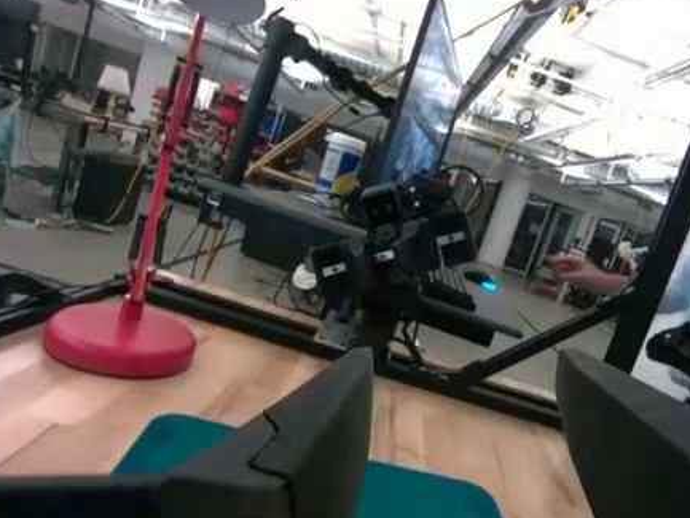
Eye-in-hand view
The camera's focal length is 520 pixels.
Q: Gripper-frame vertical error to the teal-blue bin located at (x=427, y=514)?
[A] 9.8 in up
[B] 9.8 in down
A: B
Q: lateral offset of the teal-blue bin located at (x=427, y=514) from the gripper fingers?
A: 0.2 in to the left.
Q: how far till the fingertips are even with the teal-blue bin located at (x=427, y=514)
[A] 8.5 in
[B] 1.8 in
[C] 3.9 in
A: A
